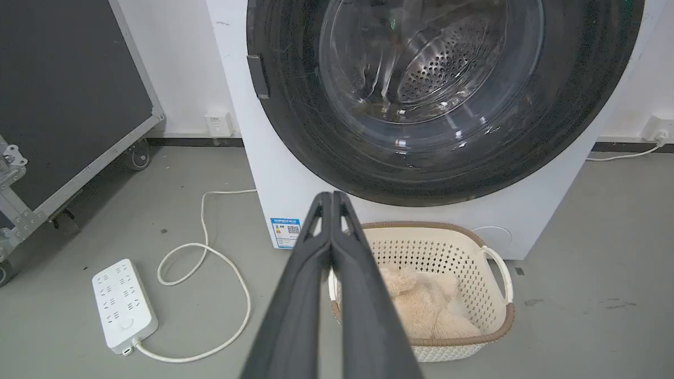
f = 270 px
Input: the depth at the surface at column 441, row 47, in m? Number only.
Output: 0.410
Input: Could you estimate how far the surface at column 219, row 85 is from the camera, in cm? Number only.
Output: 102.1
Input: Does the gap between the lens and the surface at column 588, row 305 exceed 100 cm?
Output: Nope.
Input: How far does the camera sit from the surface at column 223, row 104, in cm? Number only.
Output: 107.4
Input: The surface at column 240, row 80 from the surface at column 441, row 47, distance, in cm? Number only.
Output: 31.6
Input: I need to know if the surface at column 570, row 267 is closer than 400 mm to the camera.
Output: Nope.
